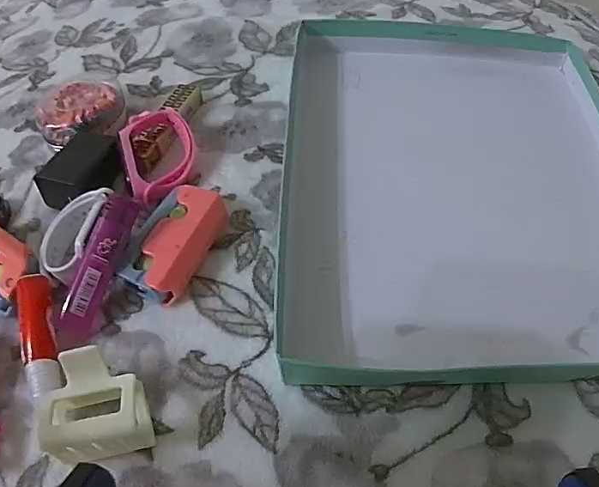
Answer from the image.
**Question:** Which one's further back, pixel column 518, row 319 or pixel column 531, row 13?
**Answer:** It's pixel column 531, row 13.

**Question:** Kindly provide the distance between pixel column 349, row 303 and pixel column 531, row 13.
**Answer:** It comes to 39.5 centimeters.

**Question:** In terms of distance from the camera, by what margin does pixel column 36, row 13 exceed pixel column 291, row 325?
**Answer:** About 26.1 centimeters further away.

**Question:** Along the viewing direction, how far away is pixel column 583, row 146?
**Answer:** The depth is 34.4 centimeters.

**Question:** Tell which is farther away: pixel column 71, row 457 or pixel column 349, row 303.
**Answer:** Pixel column 349, row 303 is further.

